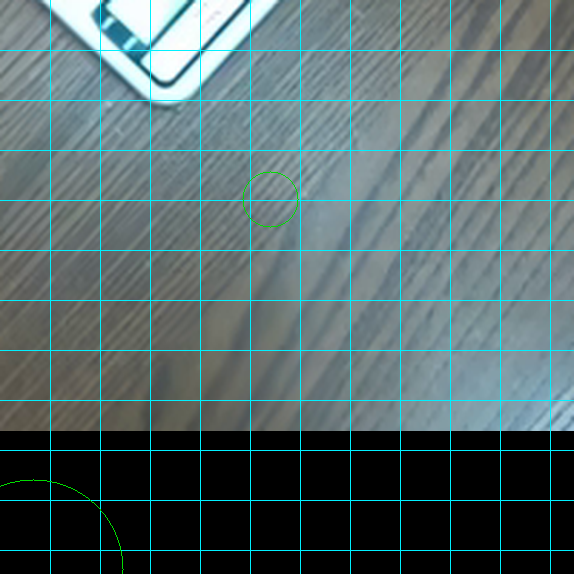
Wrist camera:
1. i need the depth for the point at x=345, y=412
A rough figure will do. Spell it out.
thirty-six centimetres
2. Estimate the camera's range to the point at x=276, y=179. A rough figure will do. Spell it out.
thirty-five centimetres
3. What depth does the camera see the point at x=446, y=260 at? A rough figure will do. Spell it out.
thirty-six centimetres
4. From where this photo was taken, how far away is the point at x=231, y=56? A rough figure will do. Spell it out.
thirty-five centimetres
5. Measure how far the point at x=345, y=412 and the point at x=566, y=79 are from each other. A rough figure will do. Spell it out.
fifteen centimetres
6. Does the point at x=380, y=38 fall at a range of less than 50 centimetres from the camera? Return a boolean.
true
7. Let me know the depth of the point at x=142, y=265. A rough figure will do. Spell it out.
thirty-five centimetres
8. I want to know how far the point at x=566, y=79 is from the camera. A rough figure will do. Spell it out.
thirty-six centimetres
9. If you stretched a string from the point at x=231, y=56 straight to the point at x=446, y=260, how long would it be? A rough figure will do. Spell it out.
eleven centimetres
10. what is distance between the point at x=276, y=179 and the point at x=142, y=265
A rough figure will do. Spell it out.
six centimetres
